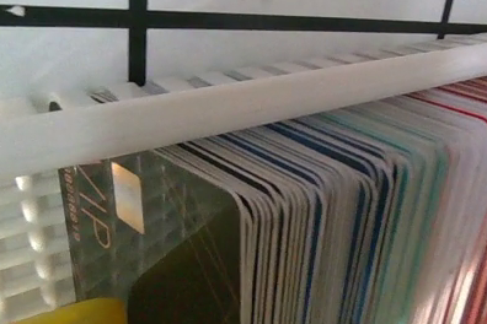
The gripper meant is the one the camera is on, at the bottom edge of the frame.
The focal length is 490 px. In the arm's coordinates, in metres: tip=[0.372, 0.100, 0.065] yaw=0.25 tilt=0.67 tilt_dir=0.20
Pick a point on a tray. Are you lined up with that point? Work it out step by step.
Tray: pixel (287, 92)
Spot straight below the gripper: (321, 319)
Error right in the picture ≈ 0.002 m
Error up in the picture ≈ 0.043 m
Picture right, in the arm's axes = (cos(yaw), sin(yaw)) = (cos(0.25), sin(0.25)) = (0.969, 0.247)
Picture up, in the arm's axes = (-sin(yaw), cos(yaw)) = (-0.247, 0.969)
Move = error right * picture right + error up * picture up = 0.002 * (0.969, 0.247) + 0.043 * (-0.247, 0.969) = (-0.009, 0.042) m
Target = tip + move = (0.372, 0.100) + (-0.009, 0.042) = (0.363, 0.142) m
Distance to move = sqrt((-0.009)^2 + 0.042^2) = 0.043 m
Lined up (within 0.02 m)? 0.043 >= 0.02, so no
